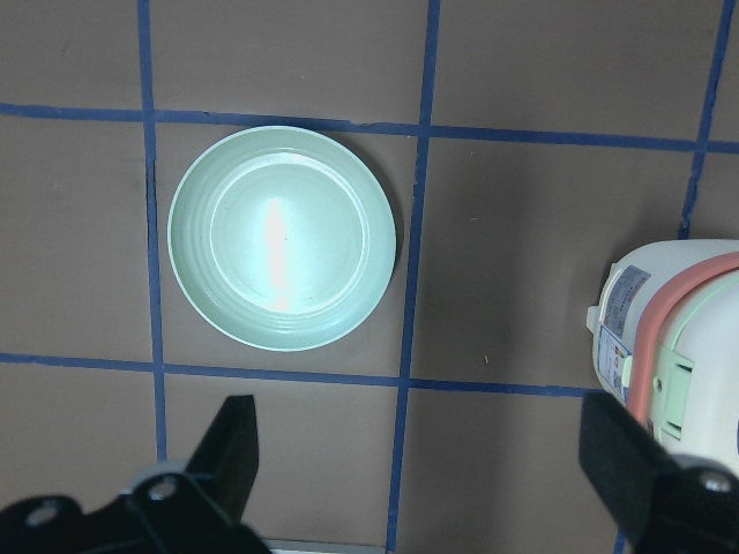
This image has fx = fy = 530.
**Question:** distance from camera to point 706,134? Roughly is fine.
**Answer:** about 0.47 meters

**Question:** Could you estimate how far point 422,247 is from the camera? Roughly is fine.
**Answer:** about 0.49 meters

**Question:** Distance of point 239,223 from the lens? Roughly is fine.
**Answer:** about 0.49 meters

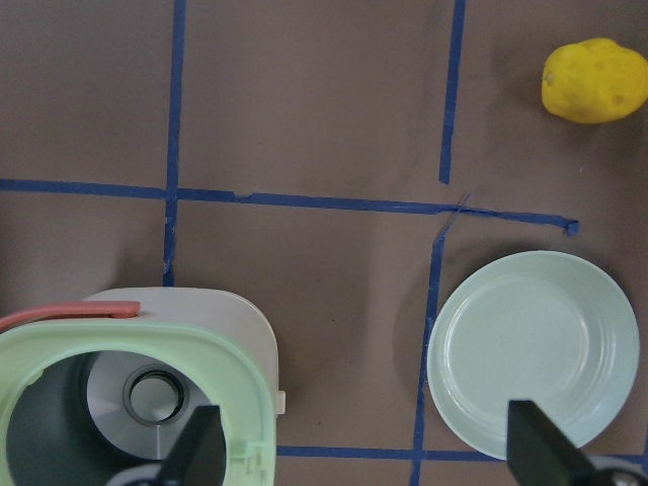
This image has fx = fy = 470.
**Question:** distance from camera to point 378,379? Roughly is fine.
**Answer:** about 0.45 meters

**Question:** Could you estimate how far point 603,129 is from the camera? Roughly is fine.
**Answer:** about 0.43 meters

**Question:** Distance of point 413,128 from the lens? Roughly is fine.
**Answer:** about 0.42 meters

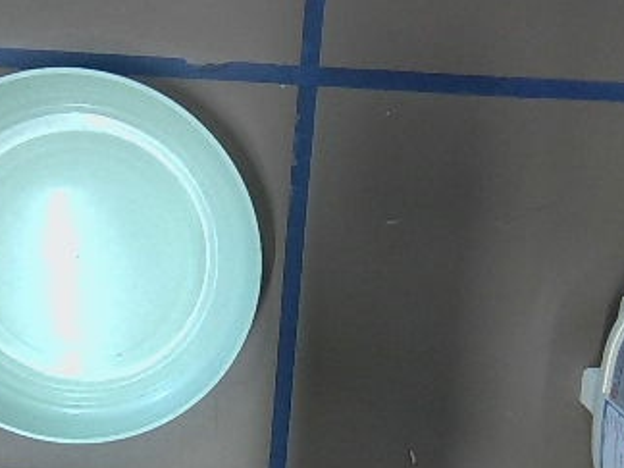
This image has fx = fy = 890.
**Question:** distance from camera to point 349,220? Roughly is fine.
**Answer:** about 0.49 meters

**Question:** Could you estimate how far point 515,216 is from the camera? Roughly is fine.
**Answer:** about 0.50 meters

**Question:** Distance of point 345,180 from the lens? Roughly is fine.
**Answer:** about 0.49 meters

